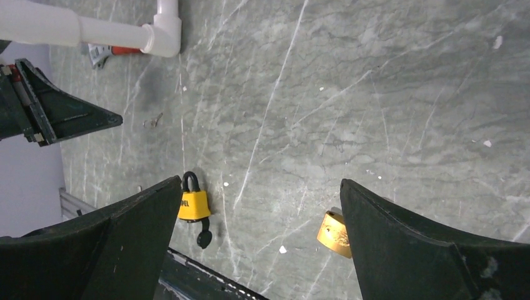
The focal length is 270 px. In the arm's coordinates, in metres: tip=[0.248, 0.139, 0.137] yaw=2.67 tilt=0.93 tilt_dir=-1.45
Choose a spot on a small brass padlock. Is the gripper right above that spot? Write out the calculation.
Small brass padlock: pixel (332, 235)
Going straight down, the gripper lands at: (347, 154)
Gap right in the image ~ -0.007 m
Gap up in the image ~ -0.077 m
Image right, in the arm's axes = (cos(yaw), sin(yaw)) = (cos(2.67), sin(2.67)) = (-0.891, 0.454)
Image up, in the arm's axes = (-sin(yaw), cos(yaw)) = (-0.454, -0.891)
Move = gap right * image right + gap up * image up = -0.007 * (-0.891, 0.454) + (-0.077) * (-0.454, -0.891) = (0.041, 0.065) m
New position = tip + move = (0.248, 0.139) + (0.041, 0.065) = (0.289, 0.204) m
Distance to move = sqrt(0.041**2 + 0.065**2) = 0.077 m
Lined up (within 0.02 m)? 0.077 >= 0.02, so no
